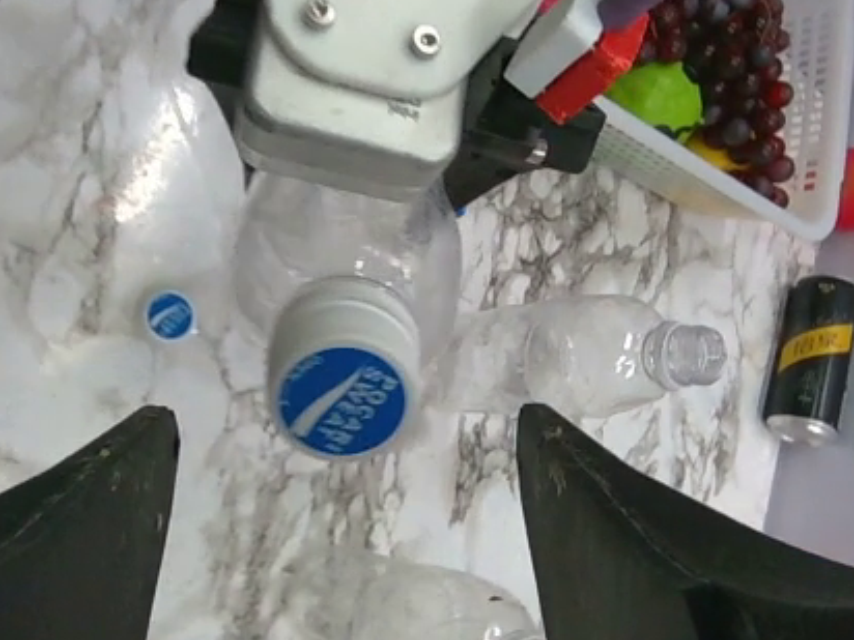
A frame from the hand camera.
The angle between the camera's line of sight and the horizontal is 54 deg.
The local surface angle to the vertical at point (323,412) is 41 deg.
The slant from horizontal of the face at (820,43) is 78 deg.
